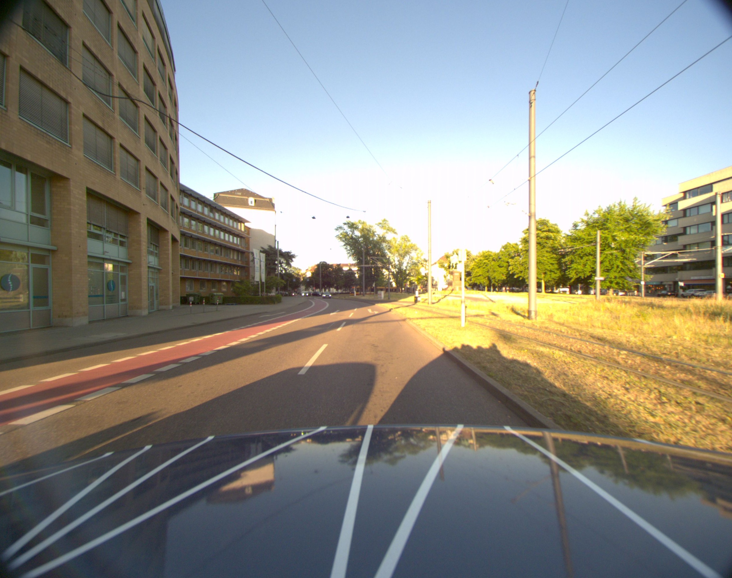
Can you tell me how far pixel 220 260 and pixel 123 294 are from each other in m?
29.1

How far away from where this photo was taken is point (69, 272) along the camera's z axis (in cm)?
1242

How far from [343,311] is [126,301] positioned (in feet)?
48.6

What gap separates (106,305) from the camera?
1548 cm

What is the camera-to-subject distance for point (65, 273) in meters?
12.4

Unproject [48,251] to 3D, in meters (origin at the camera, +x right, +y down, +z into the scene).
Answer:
(-13.84, -1.64, 11.89)

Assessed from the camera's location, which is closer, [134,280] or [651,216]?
[134,280]

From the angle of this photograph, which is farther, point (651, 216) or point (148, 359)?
point (651, 216)

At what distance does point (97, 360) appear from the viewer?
751cm

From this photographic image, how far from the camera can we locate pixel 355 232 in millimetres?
66454

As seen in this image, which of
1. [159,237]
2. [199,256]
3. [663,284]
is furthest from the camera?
[663,284]

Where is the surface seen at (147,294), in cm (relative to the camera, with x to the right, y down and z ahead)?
(-1497, 43, 1853)

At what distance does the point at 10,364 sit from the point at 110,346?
260 cm

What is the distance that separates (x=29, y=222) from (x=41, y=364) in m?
8.21

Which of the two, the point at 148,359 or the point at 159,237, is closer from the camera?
the point at 148,359

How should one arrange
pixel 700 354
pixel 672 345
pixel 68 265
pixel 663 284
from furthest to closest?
pixel 663 284, pixel 68 265, pixel 672 345, pixel 700 354

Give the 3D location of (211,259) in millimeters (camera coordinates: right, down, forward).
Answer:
(-24096, -4628, 42003)

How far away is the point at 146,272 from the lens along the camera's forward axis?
18502mm

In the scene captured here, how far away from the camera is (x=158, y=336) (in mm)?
11827

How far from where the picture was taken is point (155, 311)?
2184 centimetres

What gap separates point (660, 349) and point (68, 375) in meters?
14.9

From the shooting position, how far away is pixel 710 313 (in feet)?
44.3

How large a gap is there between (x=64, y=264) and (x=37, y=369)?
8398mm
